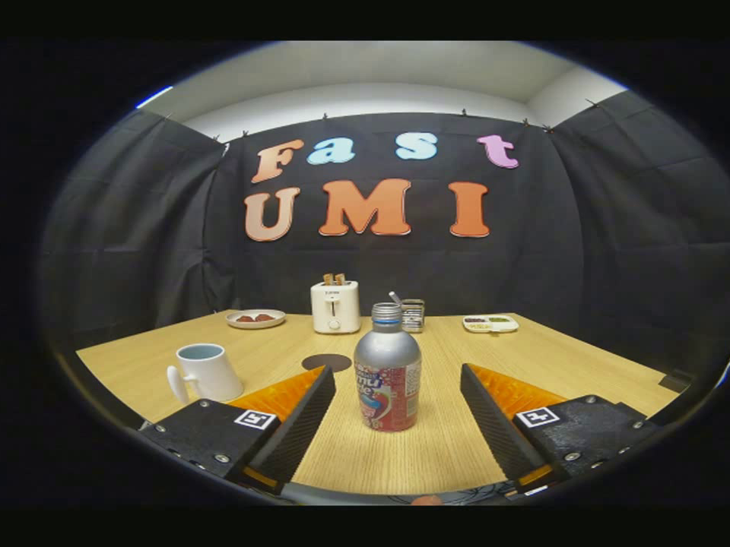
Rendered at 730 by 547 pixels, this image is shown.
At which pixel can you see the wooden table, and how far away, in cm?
(567, 356), 35.1 cm

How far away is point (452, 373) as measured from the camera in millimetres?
388

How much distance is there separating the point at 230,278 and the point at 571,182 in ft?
5.329

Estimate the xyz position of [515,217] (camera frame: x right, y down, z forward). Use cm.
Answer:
(57.3, -25.4, 79.4)

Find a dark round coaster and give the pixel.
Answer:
(326, 361)

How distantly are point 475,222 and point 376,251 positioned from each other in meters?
0.399

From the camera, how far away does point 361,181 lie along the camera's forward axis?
912 millimetres

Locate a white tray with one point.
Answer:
(490,324)

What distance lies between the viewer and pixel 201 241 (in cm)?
98.9

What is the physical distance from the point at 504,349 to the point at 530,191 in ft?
2.440

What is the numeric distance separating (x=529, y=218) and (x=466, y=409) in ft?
2.824

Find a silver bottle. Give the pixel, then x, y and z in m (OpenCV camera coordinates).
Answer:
(387, 377), at (0.019, 0.113, 0.212)

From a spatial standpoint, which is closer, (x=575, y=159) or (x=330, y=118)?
(x=575, y=159)

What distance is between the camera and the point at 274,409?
3.55 inches

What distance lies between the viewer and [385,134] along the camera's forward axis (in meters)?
0.882

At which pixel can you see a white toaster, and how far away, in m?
[335,307], 0.673 m

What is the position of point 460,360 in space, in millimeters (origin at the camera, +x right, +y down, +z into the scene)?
(191, 205, 444)

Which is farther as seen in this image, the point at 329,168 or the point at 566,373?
the point at 329,168

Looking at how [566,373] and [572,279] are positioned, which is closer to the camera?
[566,373]

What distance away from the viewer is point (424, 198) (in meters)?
0.867

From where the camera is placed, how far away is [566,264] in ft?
2.370

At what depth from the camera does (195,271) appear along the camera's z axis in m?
0.970

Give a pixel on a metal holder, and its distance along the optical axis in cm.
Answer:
[413, 314], 70.0 cm
